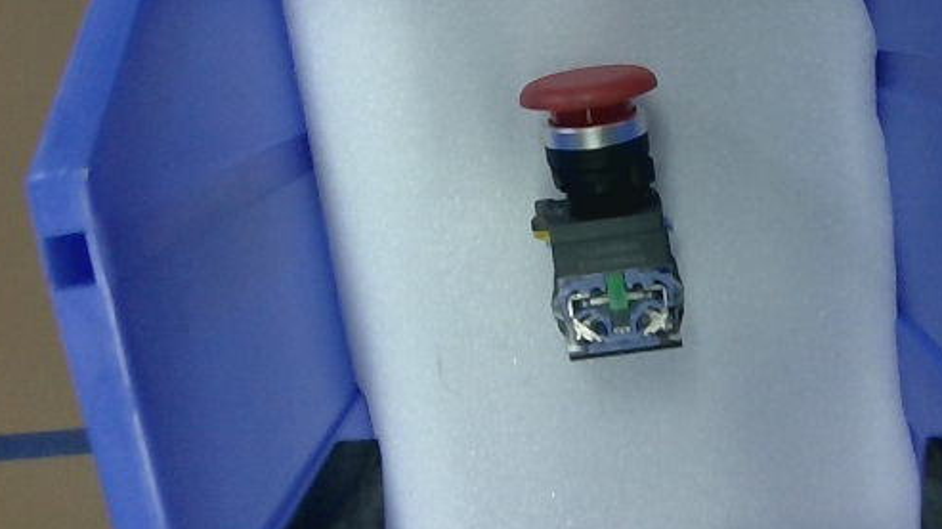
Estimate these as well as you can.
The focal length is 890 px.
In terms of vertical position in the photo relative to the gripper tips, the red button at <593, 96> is further up.
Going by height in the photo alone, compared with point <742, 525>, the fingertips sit higher.
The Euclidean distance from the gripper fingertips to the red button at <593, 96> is 0.10 m.
